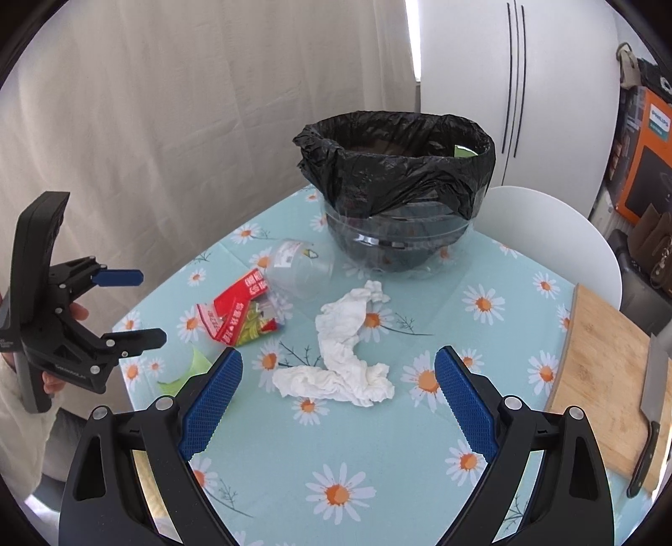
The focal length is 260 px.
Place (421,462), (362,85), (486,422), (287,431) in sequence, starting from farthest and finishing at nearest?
(362,85)
(287,431)
(421,462)
(486,422)

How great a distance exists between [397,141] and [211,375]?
444 mm

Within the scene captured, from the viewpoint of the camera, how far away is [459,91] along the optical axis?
887mm

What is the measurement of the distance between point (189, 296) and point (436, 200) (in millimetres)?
392

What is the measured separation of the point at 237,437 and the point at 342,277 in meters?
0.255

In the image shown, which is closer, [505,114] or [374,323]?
[374,323]

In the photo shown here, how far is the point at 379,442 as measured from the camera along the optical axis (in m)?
0.218

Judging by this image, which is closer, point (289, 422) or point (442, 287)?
point (289, 422)

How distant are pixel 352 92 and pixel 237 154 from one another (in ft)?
1.633

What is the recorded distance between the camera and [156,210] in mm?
512

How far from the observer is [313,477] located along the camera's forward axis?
19.9cm

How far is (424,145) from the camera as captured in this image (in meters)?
0.381

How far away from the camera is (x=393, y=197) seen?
0.769 feet

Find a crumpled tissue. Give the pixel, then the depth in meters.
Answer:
[342, 357], 0.266 meters

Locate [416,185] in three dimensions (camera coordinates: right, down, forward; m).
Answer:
(0.074, -0.087, 0.218)

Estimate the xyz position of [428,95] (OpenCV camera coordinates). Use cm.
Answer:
(47.9, -94.4, 101.6)

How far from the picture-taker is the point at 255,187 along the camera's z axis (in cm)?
70.9

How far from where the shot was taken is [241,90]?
0.510 metres
